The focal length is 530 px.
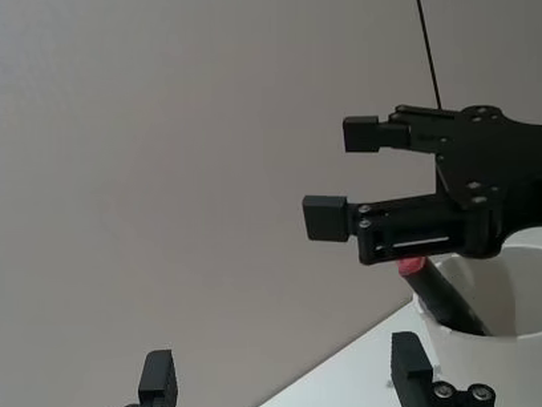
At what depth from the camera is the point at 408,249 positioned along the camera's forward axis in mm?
202

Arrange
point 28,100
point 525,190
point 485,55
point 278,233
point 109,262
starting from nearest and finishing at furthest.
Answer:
1. point 525,190
2. point 28,100
3. point 109,262
4. point 278,233
5. point 485,55

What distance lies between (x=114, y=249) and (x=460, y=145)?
0.730 ft

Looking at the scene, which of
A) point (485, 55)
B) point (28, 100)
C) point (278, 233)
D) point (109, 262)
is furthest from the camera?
point (485, 55)

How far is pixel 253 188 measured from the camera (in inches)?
15.09

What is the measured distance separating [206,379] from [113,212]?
0.473ft

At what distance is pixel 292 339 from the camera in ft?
1.383

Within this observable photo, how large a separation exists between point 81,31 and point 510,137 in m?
0.243

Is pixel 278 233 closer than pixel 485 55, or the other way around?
pixel 278 233

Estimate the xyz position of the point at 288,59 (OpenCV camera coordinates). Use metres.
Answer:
(0.013, -0.106, 0.383)

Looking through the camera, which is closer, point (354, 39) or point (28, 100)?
point (28, 100)

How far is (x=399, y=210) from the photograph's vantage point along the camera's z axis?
20.0 centimetres

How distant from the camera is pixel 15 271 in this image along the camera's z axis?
1.014ft

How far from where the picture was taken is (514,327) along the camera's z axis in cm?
30.3

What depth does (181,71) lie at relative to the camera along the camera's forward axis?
0.343 m

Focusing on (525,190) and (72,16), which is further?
(72,16)

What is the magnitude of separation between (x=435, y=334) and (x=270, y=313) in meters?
0.169

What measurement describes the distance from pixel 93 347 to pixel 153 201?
0.102 metres

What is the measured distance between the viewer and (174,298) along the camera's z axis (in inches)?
14.34

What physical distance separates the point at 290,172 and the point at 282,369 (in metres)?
0.157

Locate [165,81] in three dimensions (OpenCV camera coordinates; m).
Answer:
(-0.069, -0.079, 0.338)

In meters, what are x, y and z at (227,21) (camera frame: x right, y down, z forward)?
(-0.030, -0.124, 0.354)

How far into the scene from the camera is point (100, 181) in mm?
327
